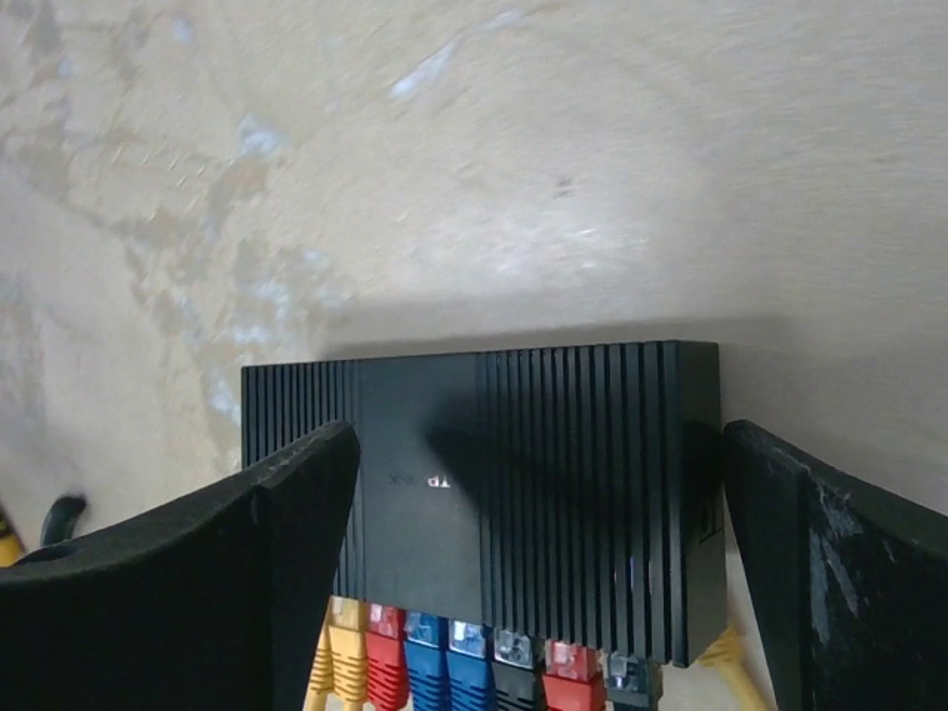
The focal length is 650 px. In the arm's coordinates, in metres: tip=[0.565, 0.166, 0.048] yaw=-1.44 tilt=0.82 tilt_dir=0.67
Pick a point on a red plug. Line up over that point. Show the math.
Red plug: pixel (573, 674)
Going straight down, the gripper lands at: (536, 478)
Offset right in the picture ~ 0.010 m
Offset up in the picture ~ -0.046 m
Picture right, in the arm's axes = (cos(yaw), sin(yaw)) = (cos(-1.44), sin(-1.44)) = (0.130, -0.991)
Picture up, in the arm's axes = (-sin(yaw), cos(yaw)) = (0.991, 0.130)
Move = offset right * picture right + offset up * picture up = 0.010 * (0.130, -0.991) + (-0.046) * (0.991, 0.130) = (-0.044, -0.016) m
New position = tip + move = (0.565, 0.166) + (-0.044, -0.016) = (0.521, 0.150) m
Distance to move = sqrt((-0.044)**2 + (-0.016)**2) = 0.047 m
Lined up to begin with (within 0.02 m)? 0.047 >= 0.02, so no
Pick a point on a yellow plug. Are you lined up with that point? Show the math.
Yellow plug: pixel (347, 611)
Going straight down, the gripper lands at: (536, 478)
Offset right in the picture ~ -0.061 m
Offset up in the picture ~ -0.047 m
Picture right, in the arm's axes = (cos(yaw), sin(yaw)) = (cos(-1.44), sin(-1.44)) = (0.130, -0.991)
Picture up, in the arm's axes = (-sin(yaw), cos(yaw)) = (0.991, 0.130)
Move = offset right * picture right + offset up * picture up = -0.061 * (0.130, -0.991) + (-0.047) * (0.991, 0.130) = (-0.055, 0.054) m
New position = tip + move = (0.565, 0.166) + (-0.055, 0.054) = (0.510, 0.220) m
Distance to move = sqrt((-0.055)**2 + 0.054**2) = 0.077 m
Lined up (within 0.02 m)? 0.077 >= 0.02, so no
